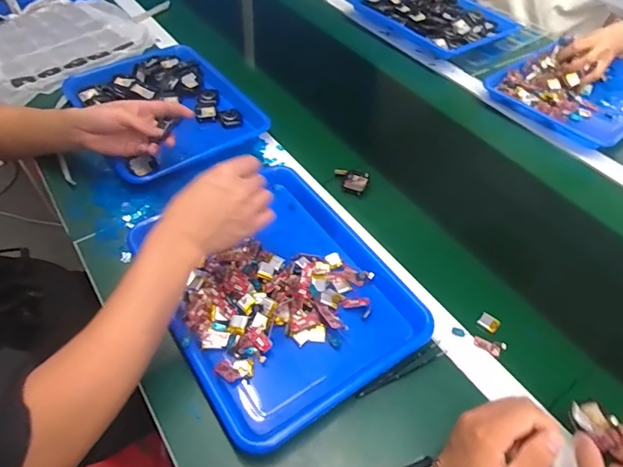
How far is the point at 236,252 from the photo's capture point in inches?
22.58

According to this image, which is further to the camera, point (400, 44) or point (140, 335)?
point (400, 44)

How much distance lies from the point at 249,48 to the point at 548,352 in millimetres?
1372

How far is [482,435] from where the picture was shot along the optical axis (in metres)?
0.354

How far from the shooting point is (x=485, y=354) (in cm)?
51.3

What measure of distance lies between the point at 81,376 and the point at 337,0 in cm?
95.0

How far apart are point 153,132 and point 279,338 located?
0.352 meters

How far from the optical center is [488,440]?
352mm

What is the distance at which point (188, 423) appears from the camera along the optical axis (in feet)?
1.730

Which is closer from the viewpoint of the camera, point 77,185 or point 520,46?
point 77,185

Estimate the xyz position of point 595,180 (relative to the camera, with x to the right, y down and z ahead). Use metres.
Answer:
(0.494, -0.092, 0.795)

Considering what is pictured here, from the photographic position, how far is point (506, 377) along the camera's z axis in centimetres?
49.7

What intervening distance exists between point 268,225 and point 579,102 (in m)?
0.600

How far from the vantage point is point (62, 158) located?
0.693 m

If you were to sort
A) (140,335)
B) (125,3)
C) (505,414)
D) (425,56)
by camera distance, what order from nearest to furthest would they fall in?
(505,414) → (140,335) → (425,56) → (125,3)

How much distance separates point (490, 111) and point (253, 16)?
3.198ft

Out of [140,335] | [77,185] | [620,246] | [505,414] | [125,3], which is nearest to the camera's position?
[505,414]

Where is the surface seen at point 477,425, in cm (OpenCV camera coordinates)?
(13.3, 15.4, 36.5)

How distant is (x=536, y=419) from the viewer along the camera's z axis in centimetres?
35.5

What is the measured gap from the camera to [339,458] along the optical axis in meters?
0.448

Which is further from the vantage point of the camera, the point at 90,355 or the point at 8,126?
the point at 8,126

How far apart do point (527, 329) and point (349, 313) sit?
0.712 feet

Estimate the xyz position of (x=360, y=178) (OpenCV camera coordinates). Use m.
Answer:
(0.073, -0.082, 0.680)
